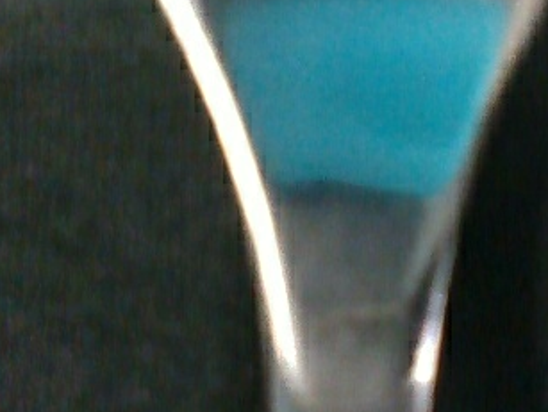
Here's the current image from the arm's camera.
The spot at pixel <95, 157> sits 55 mm from the camera.
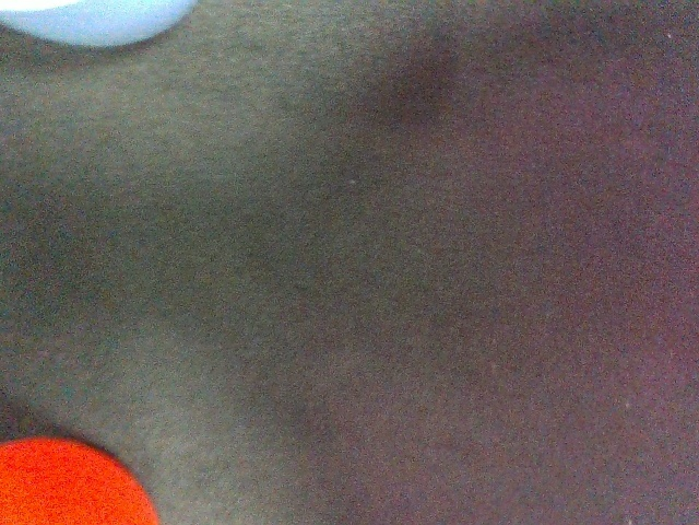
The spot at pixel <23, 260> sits 167 mm from the camera.
